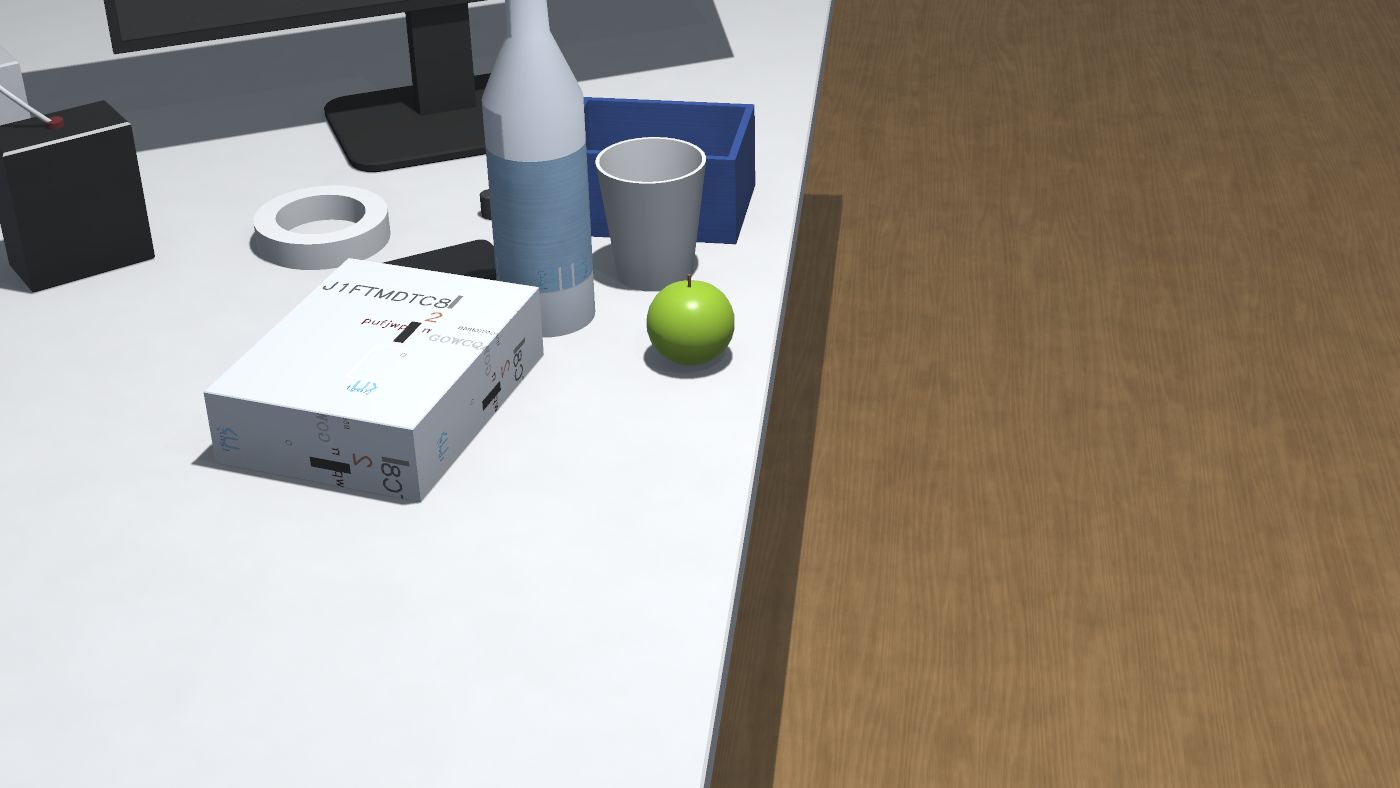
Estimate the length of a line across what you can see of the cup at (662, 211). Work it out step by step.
True span ≈ 7.5 cm
Edge pixels: (607, 222), (700, 204)
Span in pixels = √((700 - 607)² + (222 - 204)²) = 95 px
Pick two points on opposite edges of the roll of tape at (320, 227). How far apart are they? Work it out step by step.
True span ≈ 11.0 cm
Edge pixels: (256, 236), (388, 219)
Span in pixels = √((388 - 256)² + (236 - 219)²) = 133 px
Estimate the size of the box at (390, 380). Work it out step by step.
True span ≈ 19.2 cm
Edge pixels: (241, 357), (506, 398)
Span in pixels = √((506 - 241)² + (398 - 357)²) = 268 px
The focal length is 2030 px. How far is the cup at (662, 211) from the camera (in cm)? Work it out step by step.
Depth = focal length · true span / span in pixels = 2030 · 7.5 / 95 = 160.3 cm
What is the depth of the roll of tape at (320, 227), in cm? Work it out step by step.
Depth = focal length · true span / span in pixels = 2030 · 11.0 / 133 = 167.9 cm
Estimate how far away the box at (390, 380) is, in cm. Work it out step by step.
Depth = focal length · true span / span in pixels = 2030 · 19.2 / 268 = 145.4 cm
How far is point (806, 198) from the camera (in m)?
3.83
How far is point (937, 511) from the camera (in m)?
2.93
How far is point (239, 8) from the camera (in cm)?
181.6
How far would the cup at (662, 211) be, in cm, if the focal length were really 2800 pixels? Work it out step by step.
Depth = focal length · true span / span in pixels = 2800 · 7.5 / 95 = 221.1 cm
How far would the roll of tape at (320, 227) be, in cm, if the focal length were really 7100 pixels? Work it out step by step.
Depth = focal length · true span / span in pixels = 7100 · 11.0 / 133 = 587.2 cm
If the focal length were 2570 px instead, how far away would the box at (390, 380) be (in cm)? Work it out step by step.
Depth = focal length · true span / span in pixels = 2570 · 19.2 / 268 = 184.1 cm
